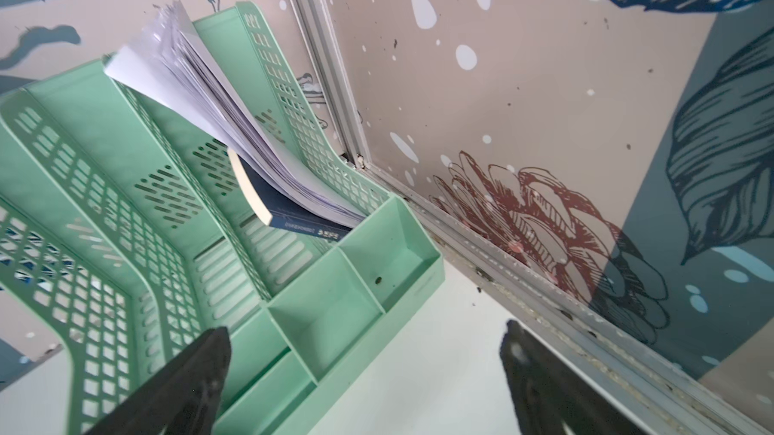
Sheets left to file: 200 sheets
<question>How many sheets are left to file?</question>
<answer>There are 200 sheets left to file.</answer>
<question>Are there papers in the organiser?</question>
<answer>Yes, several sheets</answer>
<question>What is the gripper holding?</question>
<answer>Nothing</answer>
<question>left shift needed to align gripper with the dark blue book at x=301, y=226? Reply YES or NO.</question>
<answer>YES.</answer>
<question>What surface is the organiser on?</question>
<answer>A smooth white surface</answer>
